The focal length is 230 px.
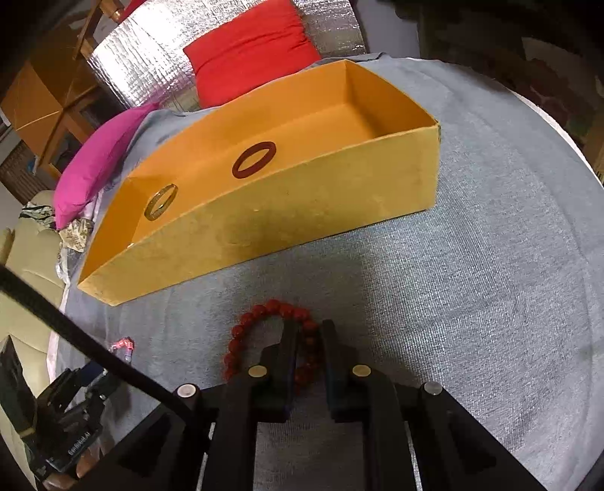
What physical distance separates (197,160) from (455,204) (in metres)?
0.311

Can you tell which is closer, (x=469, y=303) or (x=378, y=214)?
(x=469, y=303)

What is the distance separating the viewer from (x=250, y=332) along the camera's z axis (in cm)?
13.7

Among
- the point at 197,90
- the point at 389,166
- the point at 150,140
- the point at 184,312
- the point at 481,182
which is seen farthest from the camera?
the point at 197,90

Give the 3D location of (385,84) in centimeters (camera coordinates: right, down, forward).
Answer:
(5.8, -13.3, 12.3)

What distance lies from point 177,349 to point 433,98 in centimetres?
35.8

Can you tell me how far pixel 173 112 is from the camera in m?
0.456

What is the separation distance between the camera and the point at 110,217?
0.238 meters

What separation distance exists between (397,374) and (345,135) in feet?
0.672

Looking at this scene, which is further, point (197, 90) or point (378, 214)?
point (197, 90)

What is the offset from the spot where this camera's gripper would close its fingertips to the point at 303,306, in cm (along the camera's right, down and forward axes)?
(-0.2, -1.3, 0.4)

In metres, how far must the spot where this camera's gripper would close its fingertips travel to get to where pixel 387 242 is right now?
0.071

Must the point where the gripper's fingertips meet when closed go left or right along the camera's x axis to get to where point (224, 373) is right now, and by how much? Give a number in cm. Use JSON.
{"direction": "left", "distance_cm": 5.3}

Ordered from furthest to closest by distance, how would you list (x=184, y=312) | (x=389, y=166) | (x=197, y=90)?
1. (x=197, y=90)
2. (x=184, y=312)
3. (x=389, y=166)

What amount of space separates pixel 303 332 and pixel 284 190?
0.075 metres

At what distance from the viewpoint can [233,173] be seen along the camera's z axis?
0.215 metres

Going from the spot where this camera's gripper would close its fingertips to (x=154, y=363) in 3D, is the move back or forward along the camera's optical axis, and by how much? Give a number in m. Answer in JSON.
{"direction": "forward", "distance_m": 0.024}

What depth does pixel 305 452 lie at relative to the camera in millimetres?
93

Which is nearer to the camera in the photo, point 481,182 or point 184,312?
point 481,182

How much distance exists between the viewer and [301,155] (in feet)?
0.664

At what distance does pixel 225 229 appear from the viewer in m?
0.130

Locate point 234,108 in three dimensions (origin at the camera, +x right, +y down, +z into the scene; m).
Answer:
(-0.085, -0.189, 0.222)

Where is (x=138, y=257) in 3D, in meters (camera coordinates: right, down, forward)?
(-0.125, -0.007, 0.141)

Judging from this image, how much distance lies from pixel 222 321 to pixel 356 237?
105mm

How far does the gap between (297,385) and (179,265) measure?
0.120 m

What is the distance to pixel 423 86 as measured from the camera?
201 millimetres

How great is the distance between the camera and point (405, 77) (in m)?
0.225
